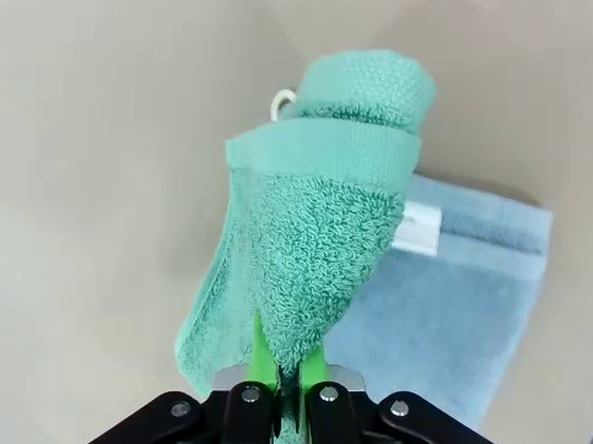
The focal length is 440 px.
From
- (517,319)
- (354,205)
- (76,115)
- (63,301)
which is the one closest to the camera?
(354,205)

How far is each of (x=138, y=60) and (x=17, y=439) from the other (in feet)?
1.477

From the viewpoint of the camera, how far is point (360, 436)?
3.94 inches

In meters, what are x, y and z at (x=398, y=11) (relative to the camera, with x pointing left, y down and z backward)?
(-0.072, -0.147, -0.282)

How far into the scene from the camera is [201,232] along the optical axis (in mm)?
328

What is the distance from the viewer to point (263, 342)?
5.70 inches

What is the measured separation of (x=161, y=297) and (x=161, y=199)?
0.259 feet

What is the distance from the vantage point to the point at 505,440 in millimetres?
316

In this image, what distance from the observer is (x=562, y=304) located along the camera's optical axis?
292 mm

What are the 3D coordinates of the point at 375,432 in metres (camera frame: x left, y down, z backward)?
(-0.020, 0.054, -0.104)

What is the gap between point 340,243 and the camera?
0.142m

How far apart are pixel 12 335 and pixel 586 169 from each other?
1.758ft

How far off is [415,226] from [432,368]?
102mm

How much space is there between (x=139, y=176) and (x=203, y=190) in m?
0.055

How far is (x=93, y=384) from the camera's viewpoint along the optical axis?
14.57 inches

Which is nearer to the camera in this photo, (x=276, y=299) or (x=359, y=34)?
(x=276, y=299)

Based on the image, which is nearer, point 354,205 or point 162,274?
point 354,205

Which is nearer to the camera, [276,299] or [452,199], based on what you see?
[276,299]

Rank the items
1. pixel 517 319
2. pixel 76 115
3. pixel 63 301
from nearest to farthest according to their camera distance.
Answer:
pixel 517 319, pixel 76 115, pixel 63 301

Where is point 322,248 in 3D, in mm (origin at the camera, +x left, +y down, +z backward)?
(-8, 8, -143)

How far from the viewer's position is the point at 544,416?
307 millimetres

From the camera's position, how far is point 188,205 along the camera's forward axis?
32.7cm

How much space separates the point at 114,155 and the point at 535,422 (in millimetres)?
411
